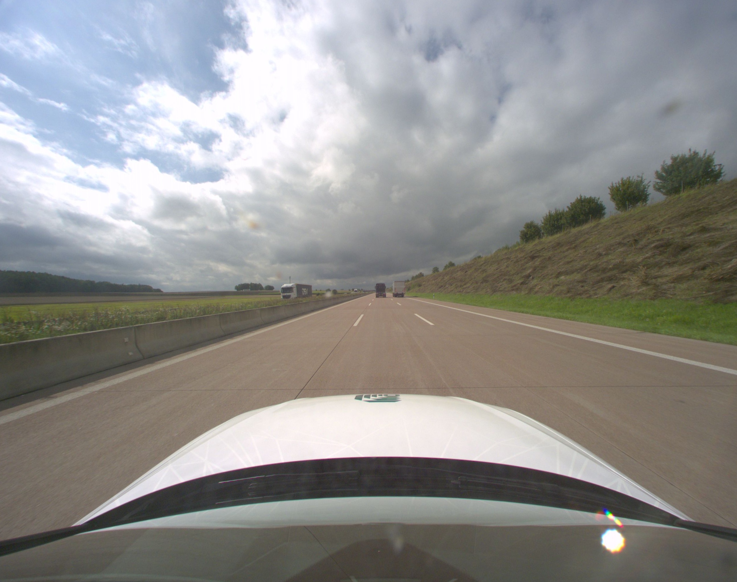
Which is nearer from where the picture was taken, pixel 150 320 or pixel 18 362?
pixel 18 362

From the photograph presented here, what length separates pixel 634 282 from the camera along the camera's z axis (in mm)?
16751

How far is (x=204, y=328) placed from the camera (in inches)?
366

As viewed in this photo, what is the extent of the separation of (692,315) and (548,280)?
50.3ft

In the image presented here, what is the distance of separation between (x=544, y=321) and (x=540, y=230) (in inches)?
1898

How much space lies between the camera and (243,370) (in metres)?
5.44

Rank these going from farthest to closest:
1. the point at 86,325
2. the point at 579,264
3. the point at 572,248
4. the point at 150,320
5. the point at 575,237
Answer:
the point at 575,237 → the point at 572,248 → the point at 579,264 → the point at 150,320 → the point at 86,325

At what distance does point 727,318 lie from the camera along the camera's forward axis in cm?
1021

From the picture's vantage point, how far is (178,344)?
7804 mm

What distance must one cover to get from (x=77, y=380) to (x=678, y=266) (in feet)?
81.4

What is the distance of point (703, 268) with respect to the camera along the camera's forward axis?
13710 millimetres

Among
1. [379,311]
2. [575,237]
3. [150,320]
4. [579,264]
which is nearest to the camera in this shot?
[150,320]

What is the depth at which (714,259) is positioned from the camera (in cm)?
1366

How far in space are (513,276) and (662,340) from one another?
97.1 ft

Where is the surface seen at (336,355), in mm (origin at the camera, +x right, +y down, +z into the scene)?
(-882, 1568, 6566)

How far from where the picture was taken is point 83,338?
5501mm

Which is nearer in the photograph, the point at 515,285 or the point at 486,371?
the point at 486,371

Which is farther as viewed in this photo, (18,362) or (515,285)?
(515,285)

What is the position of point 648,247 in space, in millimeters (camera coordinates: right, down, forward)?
(19197, -2921, 19275)

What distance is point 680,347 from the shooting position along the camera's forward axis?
22.3ft

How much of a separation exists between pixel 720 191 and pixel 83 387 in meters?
34.3

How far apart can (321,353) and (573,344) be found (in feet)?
22.1

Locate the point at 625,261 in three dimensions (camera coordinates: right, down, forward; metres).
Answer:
(17.97, -2.00, 19.68)
